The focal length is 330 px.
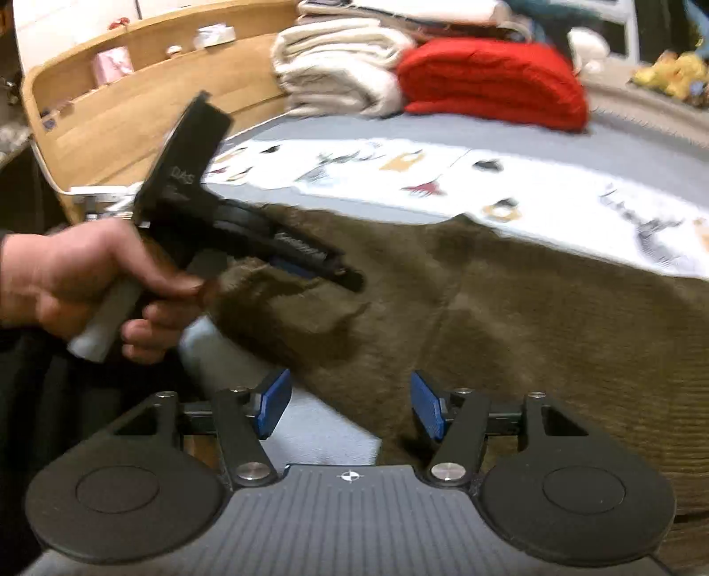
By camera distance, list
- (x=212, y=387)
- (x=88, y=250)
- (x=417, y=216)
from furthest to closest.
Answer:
1. (x=417, y=216)
2. (x=212, y=387)
3. (x=88, y=250)

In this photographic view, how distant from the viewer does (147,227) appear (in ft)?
0.60

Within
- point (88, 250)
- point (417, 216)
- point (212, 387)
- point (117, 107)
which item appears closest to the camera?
point (88, 250)

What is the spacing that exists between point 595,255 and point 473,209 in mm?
182

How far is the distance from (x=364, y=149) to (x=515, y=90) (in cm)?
49.1

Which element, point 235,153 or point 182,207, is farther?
point 235,153

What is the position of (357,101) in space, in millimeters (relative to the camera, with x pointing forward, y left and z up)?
(1020, -22, 686)

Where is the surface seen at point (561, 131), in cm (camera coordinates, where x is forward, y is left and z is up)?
(70.8, -58.8, 46.5)

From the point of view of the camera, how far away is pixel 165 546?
3.4 cm

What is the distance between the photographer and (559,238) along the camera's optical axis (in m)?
0.35

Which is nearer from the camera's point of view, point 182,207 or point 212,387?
point 182,207

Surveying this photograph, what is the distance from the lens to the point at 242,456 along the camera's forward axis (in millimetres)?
62

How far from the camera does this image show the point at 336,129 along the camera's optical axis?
922 millimetres

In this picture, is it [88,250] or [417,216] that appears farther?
[417,216]

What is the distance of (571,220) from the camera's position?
0.38m

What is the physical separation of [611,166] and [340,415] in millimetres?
724

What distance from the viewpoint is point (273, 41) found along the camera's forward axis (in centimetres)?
109.3

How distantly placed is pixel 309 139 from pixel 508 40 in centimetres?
70.5

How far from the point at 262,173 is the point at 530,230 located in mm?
580

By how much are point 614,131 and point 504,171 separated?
672 mm

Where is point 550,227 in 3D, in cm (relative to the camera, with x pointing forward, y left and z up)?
(37.6, -26.2, 9.3)

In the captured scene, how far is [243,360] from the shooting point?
292 mm

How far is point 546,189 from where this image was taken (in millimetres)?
454
